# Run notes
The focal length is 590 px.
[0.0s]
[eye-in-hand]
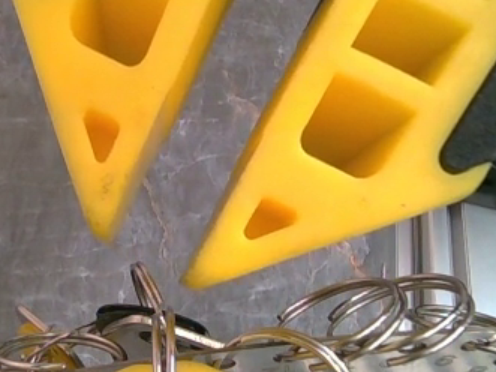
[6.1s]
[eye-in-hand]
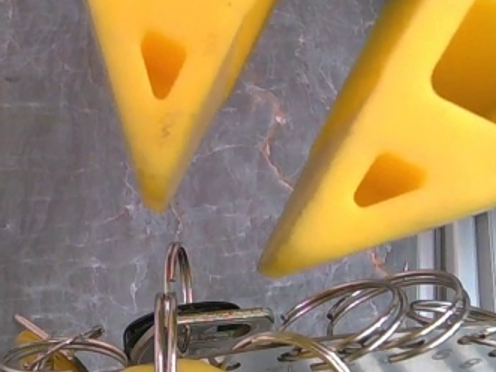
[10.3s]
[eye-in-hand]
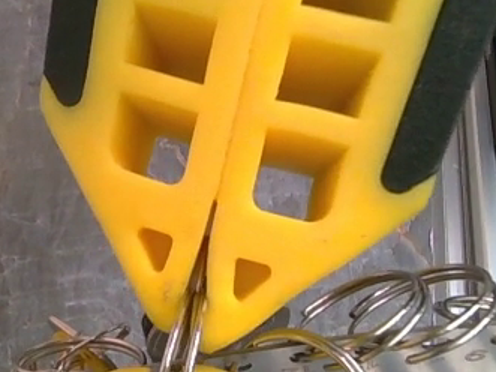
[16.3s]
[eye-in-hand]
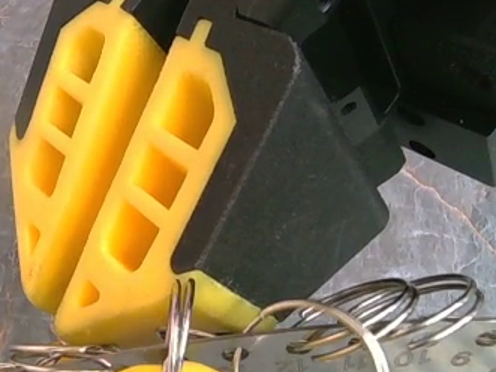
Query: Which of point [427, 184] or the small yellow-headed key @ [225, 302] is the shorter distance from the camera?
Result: The small yellow-headed key @ [225, 302]
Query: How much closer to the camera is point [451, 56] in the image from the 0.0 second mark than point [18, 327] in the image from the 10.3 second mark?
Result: 18.0 cm
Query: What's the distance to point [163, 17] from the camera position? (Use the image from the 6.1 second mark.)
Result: Approx. 5.9 cm
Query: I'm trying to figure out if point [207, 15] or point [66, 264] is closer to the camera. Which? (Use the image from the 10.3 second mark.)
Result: Point [207, 15]
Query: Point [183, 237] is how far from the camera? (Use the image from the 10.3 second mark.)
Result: Approx. 7.8 cm
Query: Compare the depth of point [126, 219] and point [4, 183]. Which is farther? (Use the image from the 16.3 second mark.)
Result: Point [4, 183]
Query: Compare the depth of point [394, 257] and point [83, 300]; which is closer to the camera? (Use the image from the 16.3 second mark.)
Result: Point [83, 300]
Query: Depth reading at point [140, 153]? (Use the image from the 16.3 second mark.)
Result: Approx. 9.9 cm
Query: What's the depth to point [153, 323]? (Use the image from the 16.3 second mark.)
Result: Approx. 9.8 cm
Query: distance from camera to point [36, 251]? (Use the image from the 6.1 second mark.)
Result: Approx. 26.5 cm
